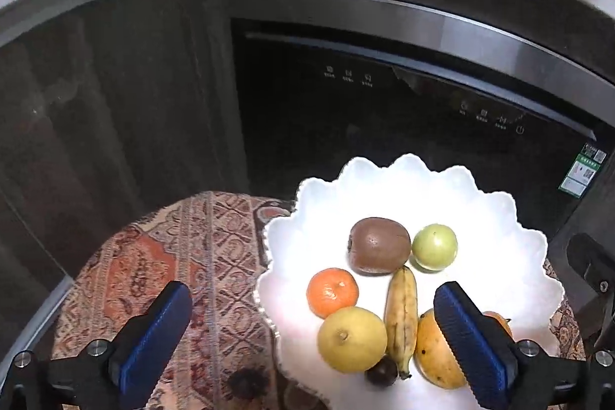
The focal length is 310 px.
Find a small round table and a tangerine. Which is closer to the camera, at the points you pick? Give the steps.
Small round table: pixel (177, 258), depth ≈ 31.5 cm
Tangerine: pixel (332, 292), depth ≈ 24.9 cm
Comparison: 24.9 < 31.5
Closer: tangerine
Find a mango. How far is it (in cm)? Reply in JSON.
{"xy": [436, 351], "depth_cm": 21.4}
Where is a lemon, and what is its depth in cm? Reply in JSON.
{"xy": [352, 339], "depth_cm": 19.8}
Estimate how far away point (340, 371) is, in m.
0.213
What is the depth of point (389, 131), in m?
0.429
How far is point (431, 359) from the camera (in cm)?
21.3
